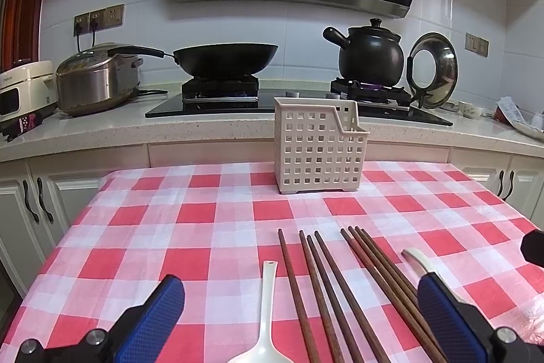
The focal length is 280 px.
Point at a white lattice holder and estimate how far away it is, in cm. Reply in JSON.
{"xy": [321, 139], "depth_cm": 43.4}
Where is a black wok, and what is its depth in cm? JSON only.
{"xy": [214, 61], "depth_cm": 63.4}
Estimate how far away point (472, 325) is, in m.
0.072
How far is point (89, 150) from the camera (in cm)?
48.9
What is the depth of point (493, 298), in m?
0.259
